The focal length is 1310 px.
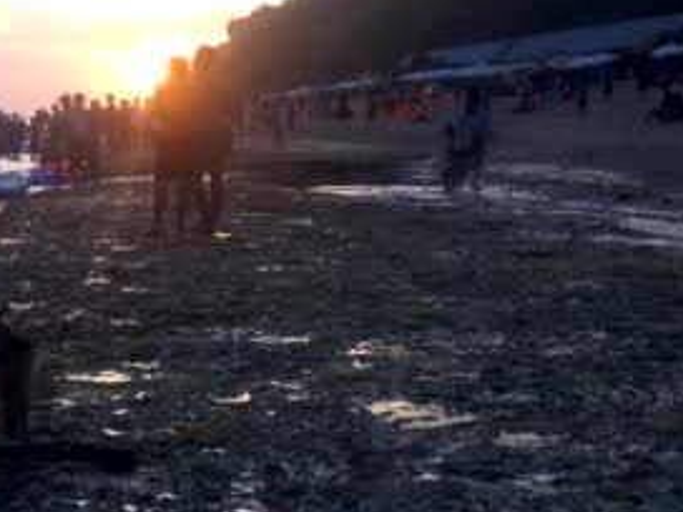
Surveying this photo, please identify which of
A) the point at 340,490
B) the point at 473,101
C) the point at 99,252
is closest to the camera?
the point at 340,490

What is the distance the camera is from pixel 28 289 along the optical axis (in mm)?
12940

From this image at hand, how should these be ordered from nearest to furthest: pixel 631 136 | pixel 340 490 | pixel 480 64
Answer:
pixel 340 490 < pixel 631 136 < pixel 480 64

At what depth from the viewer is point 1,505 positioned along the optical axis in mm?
5797

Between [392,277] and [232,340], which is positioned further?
[392,277]

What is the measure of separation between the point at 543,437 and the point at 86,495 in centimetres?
242

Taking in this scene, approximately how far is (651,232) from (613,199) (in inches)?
205

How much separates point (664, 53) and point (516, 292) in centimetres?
3870

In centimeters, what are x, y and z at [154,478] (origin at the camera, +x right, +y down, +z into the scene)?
(-89, 107, 621)

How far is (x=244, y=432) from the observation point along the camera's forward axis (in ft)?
23.1

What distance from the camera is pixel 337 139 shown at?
182 feet

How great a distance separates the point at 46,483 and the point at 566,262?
862cm

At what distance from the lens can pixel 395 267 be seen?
1375cm

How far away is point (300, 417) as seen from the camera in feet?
24.1

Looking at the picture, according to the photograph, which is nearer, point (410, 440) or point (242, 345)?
point (410, 440)

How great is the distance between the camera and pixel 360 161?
123ft

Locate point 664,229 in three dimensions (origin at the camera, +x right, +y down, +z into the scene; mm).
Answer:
(4090, -325, 17276)

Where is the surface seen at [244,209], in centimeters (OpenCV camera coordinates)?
(-156, -75, 2124)

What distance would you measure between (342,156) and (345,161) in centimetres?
315

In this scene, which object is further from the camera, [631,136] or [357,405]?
[631,136]

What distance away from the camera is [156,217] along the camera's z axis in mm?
16471

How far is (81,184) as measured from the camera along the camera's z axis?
31.1 meters

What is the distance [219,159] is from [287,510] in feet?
34.2
